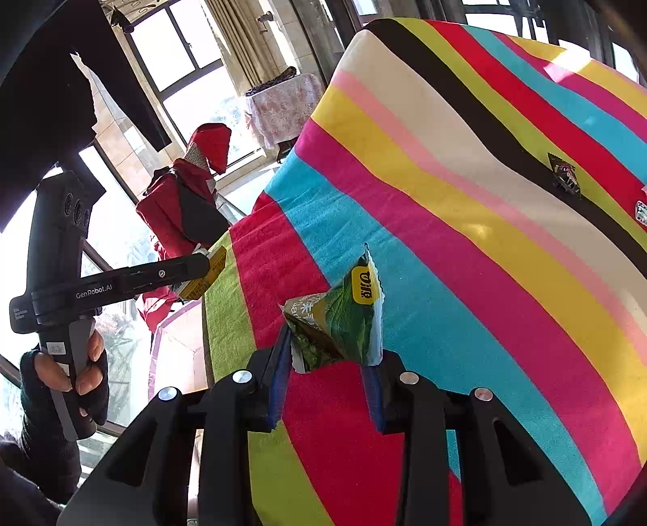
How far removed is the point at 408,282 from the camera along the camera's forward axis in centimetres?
16.5

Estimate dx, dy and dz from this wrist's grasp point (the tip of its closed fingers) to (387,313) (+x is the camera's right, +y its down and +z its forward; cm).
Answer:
(4.0, -0.8, 2.6)

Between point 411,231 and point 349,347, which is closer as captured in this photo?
point 349,347

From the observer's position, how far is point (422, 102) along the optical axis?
21.3 centimetres

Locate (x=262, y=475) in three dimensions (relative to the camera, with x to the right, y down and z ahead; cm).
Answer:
(-3.7, 12.3, 10.8)

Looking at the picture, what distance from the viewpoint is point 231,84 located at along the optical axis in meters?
1.82

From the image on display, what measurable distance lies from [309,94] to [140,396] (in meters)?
2.09

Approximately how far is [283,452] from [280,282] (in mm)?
130

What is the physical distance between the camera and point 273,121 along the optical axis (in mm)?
1417

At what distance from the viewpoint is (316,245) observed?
0.22m

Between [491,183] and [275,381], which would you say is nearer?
[275,381]

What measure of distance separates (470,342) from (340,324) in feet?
0.29

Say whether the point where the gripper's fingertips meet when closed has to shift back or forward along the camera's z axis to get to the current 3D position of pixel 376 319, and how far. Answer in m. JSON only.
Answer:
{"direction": "back", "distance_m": 0.047}

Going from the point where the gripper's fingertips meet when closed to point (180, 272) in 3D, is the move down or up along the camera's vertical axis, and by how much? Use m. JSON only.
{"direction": "up", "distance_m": 0.034}

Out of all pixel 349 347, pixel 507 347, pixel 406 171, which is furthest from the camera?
pixel 406 171

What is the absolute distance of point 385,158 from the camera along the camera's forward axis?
255 millimetres

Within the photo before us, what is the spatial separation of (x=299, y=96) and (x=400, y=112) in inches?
59.68

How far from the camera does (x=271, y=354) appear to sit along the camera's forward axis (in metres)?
0.09

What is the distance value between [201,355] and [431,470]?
53.6 centimetres

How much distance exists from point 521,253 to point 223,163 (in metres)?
1.23

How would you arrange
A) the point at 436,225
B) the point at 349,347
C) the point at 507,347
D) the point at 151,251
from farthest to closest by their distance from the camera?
the point at 151,251
the point at 436,225
the point at 507,347
the point at 349,347

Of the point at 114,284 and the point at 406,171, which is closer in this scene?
the point at 114,284

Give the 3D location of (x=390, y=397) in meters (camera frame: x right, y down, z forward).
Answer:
(0.021, 0.041, 0.071)

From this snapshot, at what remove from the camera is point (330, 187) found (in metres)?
0.27

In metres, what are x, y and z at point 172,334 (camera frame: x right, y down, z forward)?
(-0.314, 0.133, 0.432)

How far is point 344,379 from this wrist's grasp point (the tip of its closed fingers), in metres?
0.03

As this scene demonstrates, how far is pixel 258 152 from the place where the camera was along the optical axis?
2.35 m
